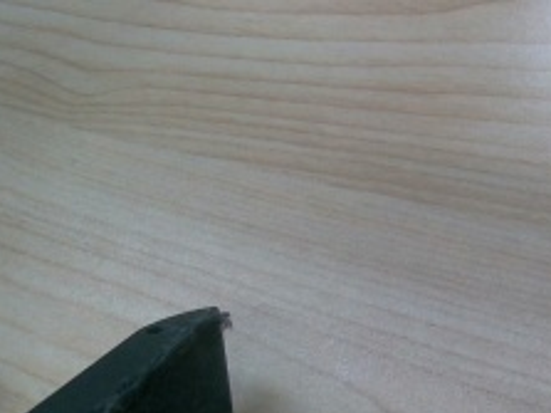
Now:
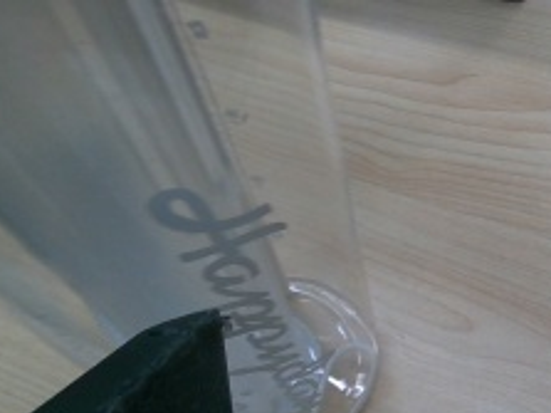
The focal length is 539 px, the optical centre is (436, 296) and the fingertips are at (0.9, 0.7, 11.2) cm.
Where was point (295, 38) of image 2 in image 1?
out of view
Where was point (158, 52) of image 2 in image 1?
out of view
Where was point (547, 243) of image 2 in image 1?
[329, 193]
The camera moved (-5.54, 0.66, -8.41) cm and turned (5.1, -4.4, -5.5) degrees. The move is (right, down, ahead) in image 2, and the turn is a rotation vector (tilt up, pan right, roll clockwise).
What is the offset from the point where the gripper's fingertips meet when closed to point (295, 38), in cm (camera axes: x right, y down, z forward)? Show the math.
Same point in image 1: out of view, so can't triangulate
Estimated depth ~ 28.5 cm
Right of the camera = (x - centre x) * depth / focal length = (295 - 436) * 28.5 / 539 = -7.5 cm
Down from the camera = (y - centre y) * depth / focal length = (38 - 296) * 28.5 / 539 = -13.6 cm
From the fingertips = (right, down, depth) - fingertips = (-7.5, -13.6, 28.5) - (0.9, 0.7, 11.2) = (-8.4, -14.3, 17.3) cm
Between the fingers? no
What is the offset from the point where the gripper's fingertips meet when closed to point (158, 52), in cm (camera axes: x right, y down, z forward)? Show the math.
Same point in image 1: out of view, so can't triangulate
Estimated depth ~ 10.0 cm
Right of the camera = (x - centre x) * depth / focal length = (158 - 436) * 10.0 / 539 = -5.2 cm
Down from the camera = (y - centre y) * depth / focal length = (52 - 296) * 10.0 / 539 = -4.5 cm
From the fingertips = (right, down, depth) - fingertips = (-5.2, -4.5, 10.0) - (0.9, 0.7, 11.2) = (-6.1, -5.2, -1.2) cm
Between the fingers? no
